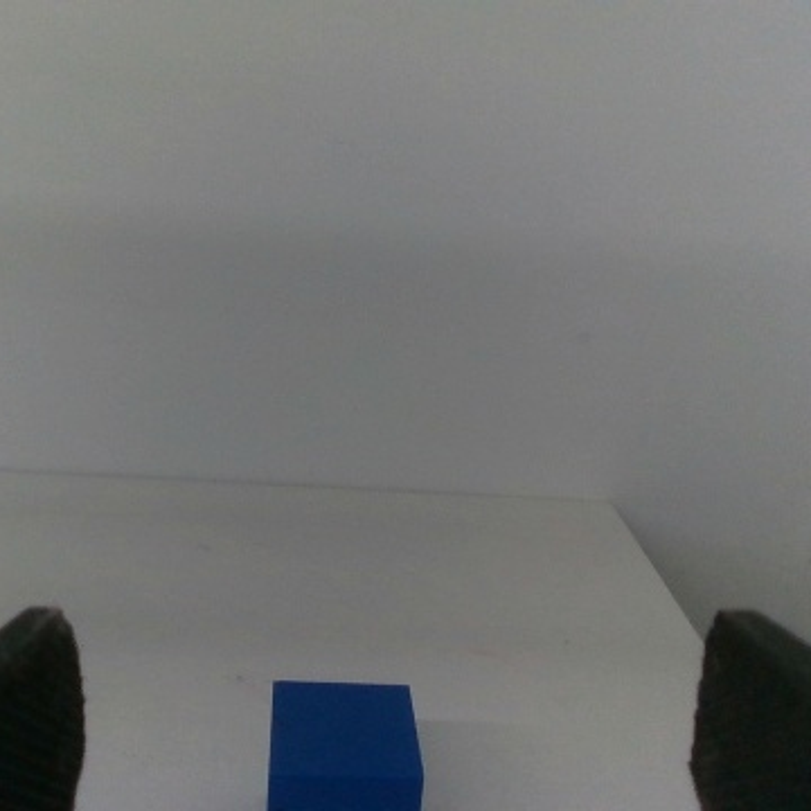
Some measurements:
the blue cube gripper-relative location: 0.01 m left; 0.15 m down; 0.17 m forward
